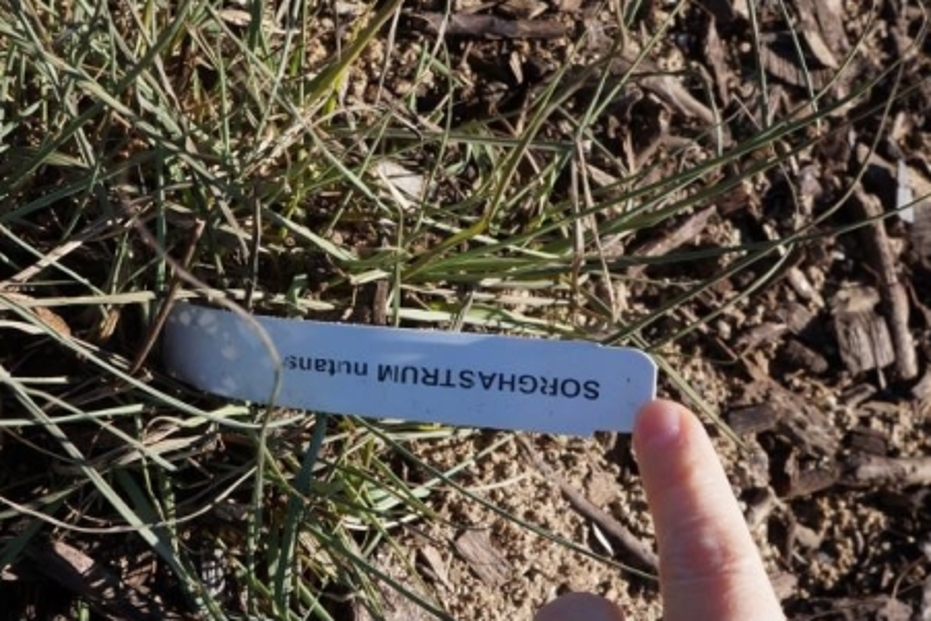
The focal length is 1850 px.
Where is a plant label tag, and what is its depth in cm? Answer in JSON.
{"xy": [411, 374], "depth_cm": 36.4}
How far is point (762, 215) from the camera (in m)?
0.510
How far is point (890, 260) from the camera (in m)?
0.527
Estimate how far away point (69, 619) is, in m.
0.428
